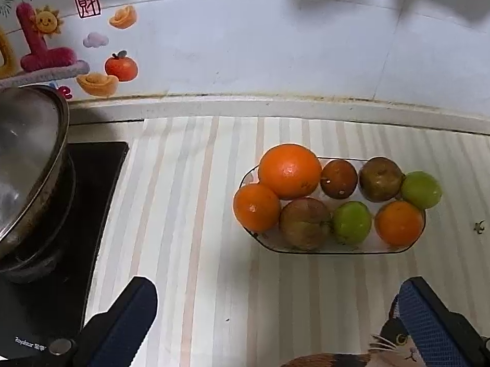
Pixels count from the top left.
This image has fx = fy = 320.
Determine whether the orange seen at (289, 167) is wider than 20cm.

No.

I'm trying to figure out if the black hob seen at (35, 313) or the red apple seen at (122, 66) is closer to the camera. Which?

The black hob.

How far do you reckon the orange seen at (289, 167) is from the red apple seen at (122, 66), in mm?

338mm.

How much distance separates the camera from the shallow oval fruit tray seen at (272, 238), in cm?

41.4cm.

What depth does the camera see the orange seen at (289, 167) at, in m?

0.418m.

